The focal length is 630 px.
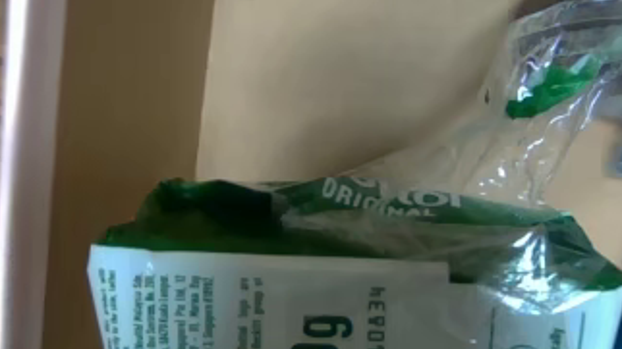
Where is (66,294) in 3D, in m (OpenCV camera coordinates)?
(-0.041, 0.021, 0.109)

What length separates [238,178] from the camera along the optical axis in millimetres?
192

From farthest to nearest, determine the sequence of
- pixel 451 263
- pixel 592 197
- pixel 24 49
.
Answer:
pixel 592 197
pixel 24 49
pixel 451 263

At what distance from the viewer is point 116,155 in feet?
0.41

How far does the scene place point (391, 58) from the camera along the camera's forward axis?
0.608 ft

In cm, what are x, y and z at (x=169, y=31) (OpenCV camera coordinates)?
(-3.2, -3.3, 15.0)

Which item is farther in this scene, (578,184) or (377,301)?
(578,184)

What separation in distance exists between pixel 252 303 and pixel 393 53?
0.451 ft

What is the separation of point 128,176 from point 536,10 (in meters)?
0.12

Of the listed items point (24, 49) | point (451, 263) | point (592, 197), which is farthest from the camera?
point (592, 197)

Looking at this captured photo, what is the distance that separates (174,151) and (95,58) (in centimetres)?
5.7

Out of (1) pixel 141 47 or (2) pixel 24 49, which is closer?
(2) pixel 24 49

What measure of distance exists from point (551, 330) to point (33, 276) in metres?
0.08

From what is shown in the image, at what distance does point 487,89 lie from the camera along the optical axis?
0.605ft

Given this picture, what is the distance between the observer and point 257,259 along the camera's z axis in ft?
0.20

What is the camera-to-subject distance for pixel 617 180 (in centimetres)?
18.1

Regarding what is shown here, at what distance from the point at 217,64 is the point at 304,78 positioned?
26mm

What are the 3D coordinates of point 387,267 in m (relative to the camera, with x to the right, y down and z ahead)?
(0.007, 0.009, 0.058)

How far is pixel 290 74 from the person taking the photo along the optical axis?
0.19 meters

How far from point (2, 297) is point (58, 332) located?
15 millimetres

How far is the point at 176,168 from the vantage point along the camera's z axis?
170mm

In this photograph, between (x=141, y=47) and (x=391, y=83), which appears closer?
(x=141, y=47)

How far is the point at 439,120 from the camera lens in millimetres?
185
